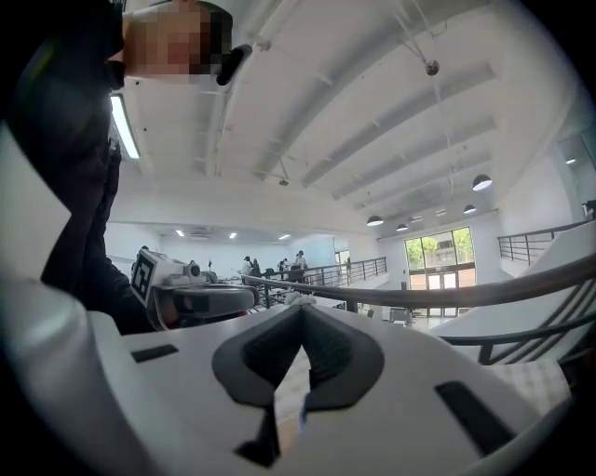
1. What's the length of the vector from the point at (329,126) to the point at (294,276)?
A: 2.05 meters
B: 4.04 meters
B
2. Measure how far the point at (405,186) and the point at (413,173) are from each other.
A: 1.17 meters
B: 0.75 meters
B
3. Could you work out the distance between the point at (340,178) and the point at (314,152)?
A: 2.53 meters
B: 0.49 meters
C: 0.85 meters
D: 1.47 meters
D
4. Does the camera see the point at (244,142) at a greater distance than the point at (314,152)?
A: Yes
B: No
B
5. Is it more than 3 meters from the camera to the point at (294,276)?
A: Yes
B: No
A
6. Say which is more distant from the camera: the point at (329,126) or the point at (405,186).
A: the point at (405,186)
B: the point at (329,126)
A
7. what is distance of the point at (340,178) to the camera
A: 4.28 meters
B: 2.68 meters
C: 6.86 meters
A
